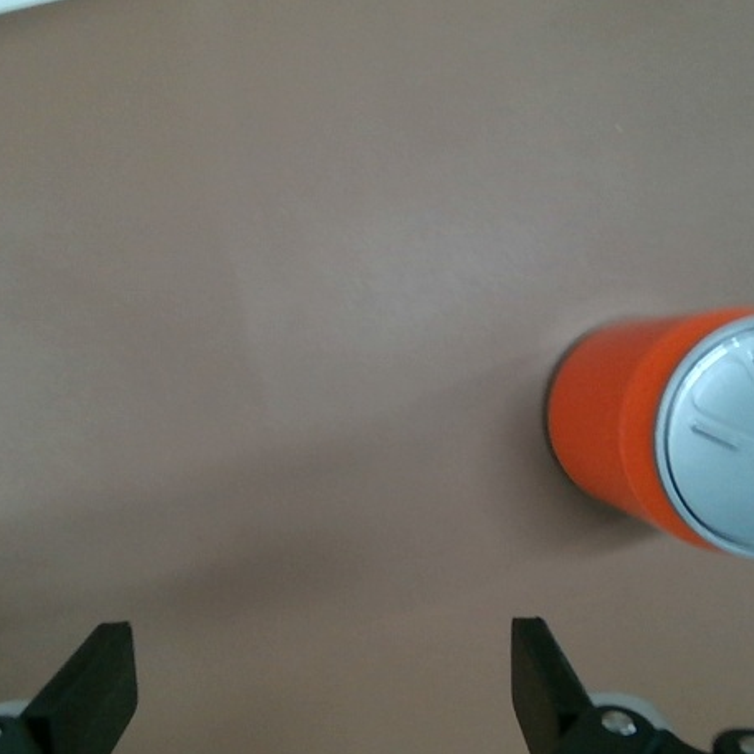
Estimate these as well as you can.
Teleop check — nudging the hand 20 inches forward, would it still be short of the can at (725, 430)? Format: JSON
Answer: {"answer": false}
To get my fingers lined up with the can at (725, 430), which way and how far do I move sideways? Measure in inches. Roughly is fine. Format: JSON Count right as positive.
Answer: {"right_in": 10}
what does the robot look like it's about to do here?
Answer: it seems to be getting ready to pick up the can.
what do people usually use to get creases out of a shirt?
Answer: an iron
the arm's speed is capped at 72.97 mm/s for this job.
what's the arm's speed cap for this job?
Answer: the arm's speed is capped at 72.97 mm/s.
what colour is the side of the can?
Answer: the side of the can is orange.
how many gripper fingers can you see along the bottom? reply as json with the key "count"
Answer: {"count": 2}
